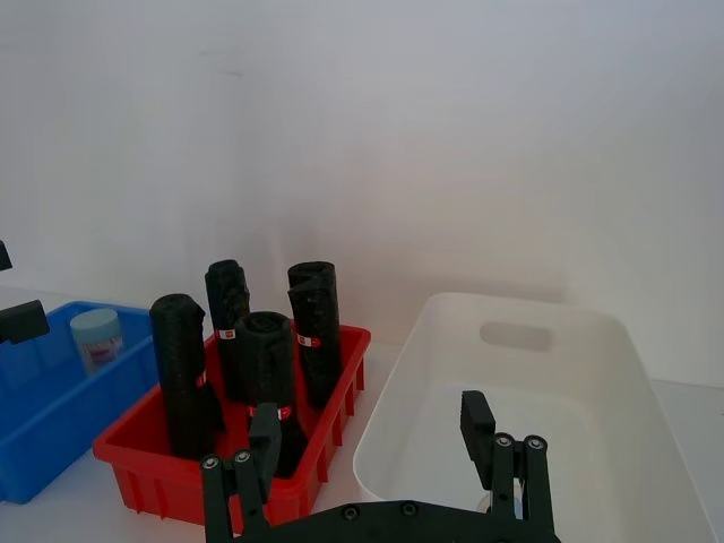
[request] How far away from the viewer does the spot at pixel (167, 253) sit?
[A] 137 centimetres [B] 67 centimetres
[reply] B
[request] how far apart the spot at pixel (574, 517) and the spot at pixel (230, 136)
[A] 55 centimetres [B] 92 centimetres
[reply] A
[request] Is the gap between the camera and the spot at pixel (485, 80) smaller than 35 centimetres?
[A] Yes [B] No
[reply] B
[request] What's the range from the camera to the spot at pixel (608, 156)?
[A] 198 centimetres [B] 411 centimetres [C] 46 centimetres [D] 96 centimetres
[reply] C
[request] Which has the larger distance to the camera, the spot at pixel (574, 517) or the spot at pixel (230, 136)?
[A] the spot at pixel (574, 517) [B] the spot at pixel (230, 136)
[reply] B
